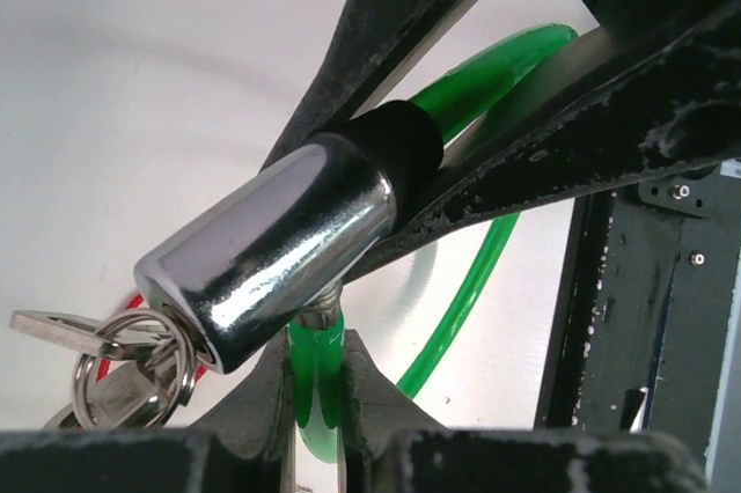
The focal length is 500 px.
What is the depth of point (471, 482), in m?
0.032
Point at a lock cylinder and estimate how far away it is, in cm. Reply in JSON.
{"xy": [230, 277], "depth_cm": 7.1}
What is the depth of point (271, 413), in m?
0.084
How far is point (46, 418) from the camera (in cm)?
28.9
